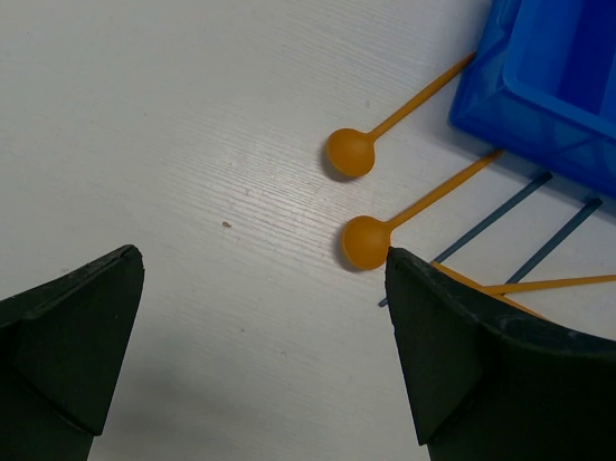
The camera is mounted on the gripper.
Centering the tool tip on the blue tray @ <521, 92> calls for a sideways translation of 17 cm to the right.
From the look of it, the blue tray @ <521, 92> is 29 cm from the camera.
